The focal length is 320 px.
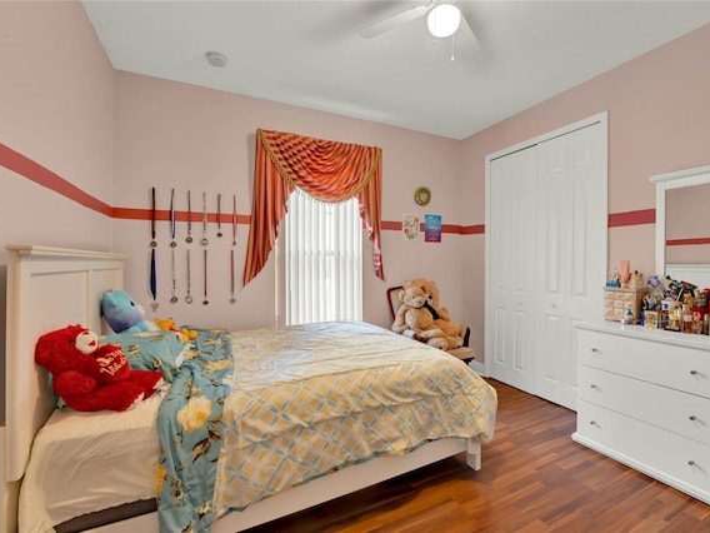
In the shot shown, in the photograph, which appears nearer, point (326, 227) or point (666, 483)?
point (666, 483)

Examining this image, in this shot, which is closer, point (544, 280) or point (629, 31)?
point (629, 31)

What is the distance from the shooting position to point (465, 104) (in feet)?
10.2

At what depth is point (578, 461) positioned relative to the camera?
80.7 inches

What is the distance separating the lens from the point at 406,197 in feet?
12.3

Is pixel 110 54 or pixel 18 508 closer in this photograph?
pixel 18 508

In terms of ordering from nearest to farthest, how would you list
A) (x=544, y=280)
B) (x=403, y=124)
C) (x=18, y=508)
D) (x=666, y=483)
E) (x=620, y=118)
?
(x=18, y=508) → (x=666, y=483) → (x=620, y=118) → (x=544, y=280) → (x=403, y=124)

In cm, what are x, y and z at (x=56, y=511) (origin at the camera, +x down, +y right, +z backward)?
(87, -106, -122)

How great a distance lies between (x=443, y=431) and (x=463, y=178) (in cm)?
310

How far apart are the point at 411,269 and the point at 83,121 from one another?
9.96 ft

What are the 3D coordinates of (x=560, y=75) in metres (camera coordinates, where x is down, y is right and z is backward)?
(-1.57, 1.70, -2.57)

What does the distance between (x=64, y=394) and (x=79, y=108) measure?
1710 mm

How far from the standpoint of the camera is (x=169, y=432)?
4.32 feet

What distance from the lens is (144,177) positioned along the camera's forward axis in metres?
2.81

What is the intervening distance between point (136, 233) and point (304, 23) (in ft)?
6.85

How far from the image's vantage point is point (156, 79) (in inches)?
111

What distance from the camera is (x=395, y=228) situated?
145 inches

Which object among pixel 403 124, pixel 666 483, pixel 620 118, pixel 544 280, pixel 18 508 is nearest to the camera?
pixel 18 508

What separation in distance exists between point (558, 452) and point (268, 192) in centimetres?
311

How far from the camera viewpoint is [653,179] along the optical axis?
221 centimetres

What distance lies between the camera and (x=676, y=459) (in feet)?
5.76

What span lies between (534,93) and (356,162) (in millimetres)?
1763

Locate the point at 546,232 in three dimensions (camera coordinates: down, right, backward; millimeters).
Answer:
(-324, 1826, -2970)
